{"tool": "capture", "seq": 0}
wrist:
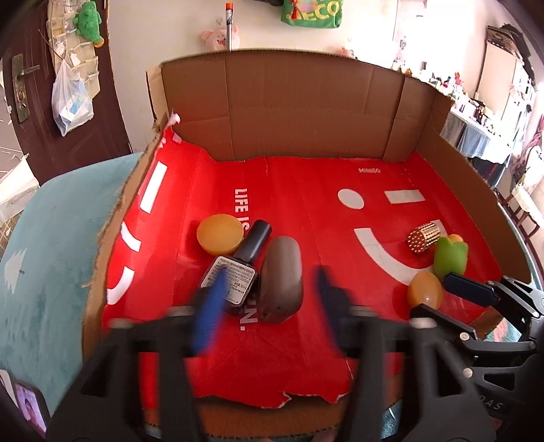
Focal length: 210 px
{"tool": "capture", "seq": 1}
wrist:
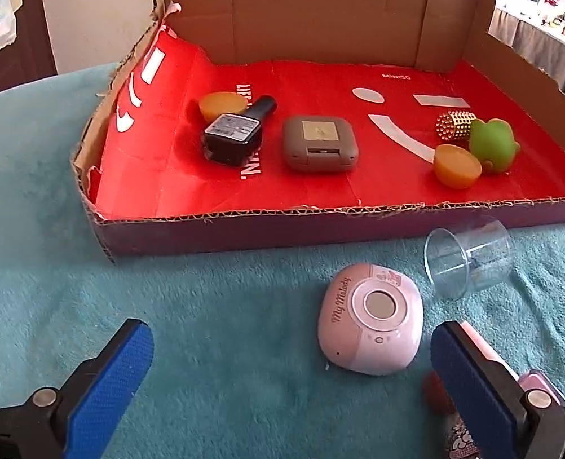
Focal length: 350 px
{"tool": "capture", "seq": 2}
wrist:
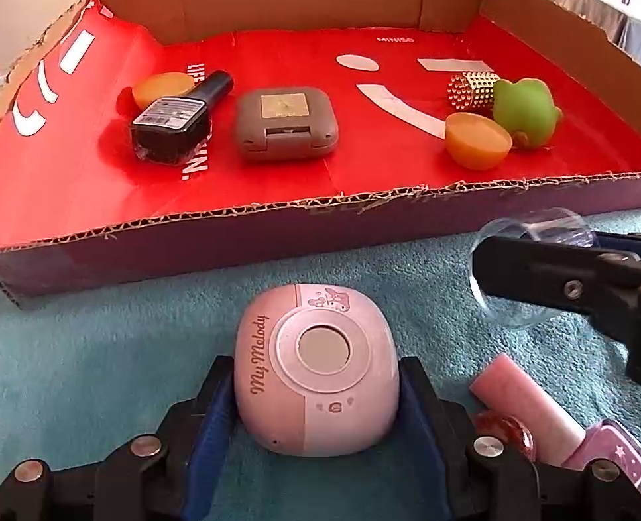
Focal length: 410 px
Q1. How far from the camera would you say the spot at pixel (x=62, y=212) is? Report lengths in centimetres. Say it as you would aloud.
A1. fourteen centimetres

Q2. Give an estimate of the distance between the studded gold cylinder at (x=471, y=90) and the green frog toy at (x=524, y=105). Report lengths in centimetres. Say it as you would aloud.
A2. four centimetres

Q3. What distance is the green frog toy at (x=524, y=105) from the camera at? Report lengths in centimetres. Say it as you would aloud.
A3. twenty centimetres

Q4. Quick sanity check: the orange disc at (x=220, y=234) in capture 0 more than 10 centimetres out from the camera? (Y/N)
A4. Y

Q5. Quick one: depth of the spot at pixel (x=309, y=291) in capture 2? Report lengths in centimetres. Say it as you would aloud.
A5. twelve centimetres

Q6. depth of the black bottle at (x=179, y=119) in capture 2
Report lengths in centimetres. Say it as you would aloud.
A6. eighteen centimetres

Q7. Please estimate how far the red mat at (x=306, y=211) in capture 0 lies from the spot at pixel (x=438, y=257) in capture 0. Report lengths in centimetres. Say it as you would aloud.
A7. fourteen centimetres

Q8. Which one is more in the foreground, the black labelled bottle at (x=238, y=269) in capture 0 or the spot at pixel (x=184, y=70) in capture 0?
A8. the black labelled bottle at (x=238, y=269) in capture 0

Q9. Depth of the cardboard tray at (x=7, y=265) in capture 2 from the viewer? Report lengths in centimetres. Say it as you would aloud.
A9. eleven centimetres

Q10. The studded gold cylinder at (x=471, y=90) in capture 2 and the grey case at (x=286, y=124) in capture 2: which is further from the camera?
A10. the studded gold cylinder

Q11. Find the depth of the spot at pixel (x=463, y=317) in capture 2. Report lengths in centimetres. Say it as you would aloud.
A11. fifteen centimetres

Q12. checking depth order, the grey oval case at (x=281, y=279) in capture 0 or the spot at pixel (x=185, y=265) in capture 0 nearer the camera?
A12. the grey oval case at (x=281, y=279) in capture 0

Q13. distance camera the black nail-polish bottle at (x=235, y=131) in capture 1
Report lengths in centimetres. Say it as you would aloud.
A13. twenty-two centimetres

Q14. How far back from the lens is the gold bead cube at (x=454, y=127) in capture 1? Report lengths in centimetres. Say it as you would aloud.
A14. twenty-five centimetres

